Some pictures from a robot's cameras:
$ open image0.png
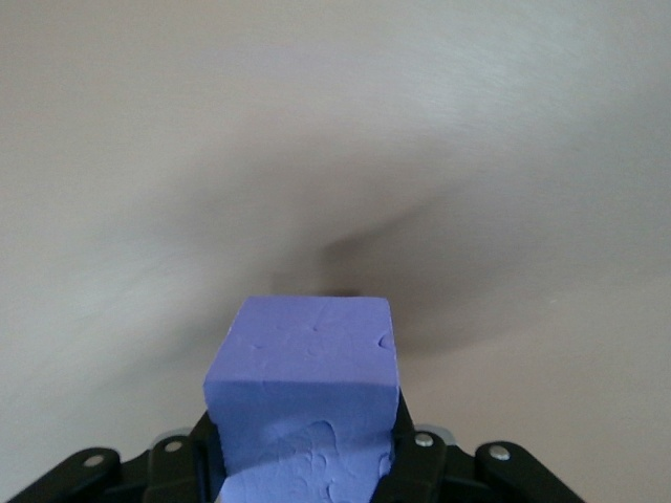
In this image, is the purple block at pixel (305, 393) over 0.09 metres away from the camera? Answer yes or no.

yes

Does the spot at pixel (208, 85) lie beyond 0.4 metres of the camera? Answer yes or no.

no

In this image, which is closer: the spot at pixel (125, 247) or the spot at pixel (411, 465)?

the spot at pixel (411, 465)

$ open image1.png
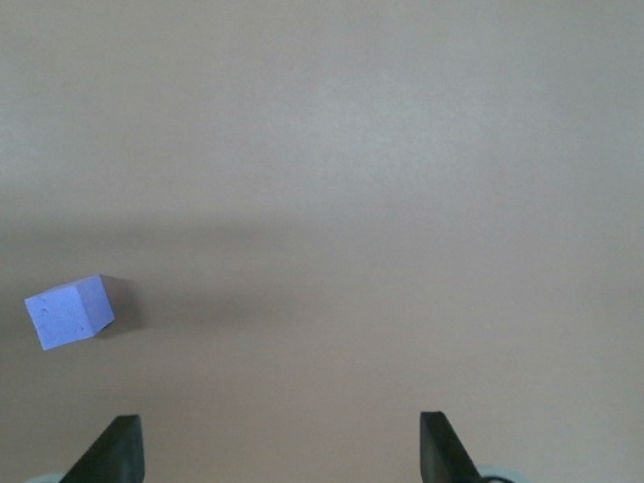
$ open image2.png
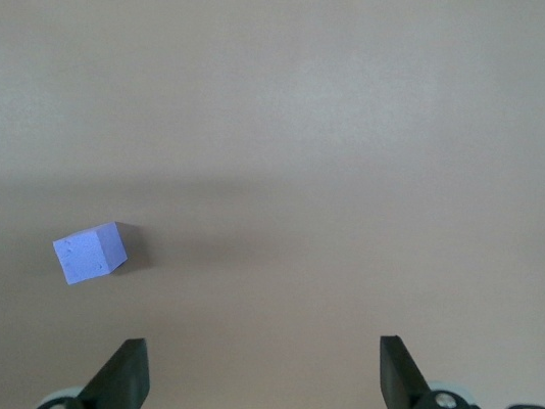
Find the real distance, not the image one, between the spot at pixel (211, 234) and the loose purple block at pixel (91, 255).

~0.161 metres

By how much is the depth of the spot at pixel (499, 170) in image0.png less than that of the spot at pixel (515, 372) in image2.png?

0.436 metres

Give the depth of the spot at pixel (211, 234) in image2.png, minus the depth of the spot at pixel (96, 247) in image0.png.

0.370 metres

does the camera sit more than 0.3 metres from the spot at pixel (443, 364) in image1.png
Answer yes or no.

yes

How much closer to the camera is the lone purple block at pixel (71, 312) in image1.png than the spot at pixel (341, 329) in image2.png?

0.105 metres

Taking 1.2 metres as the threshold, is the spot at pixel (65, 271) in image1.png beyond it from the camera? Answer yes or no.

no

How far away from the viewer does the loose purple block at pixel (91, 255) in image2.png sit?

~0.527 metres

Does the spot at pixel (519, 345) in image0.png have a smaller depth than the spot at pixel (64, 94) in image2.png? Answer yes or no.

yes

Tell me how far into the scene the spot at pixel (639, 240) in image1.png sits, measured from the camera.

~0.600 metres

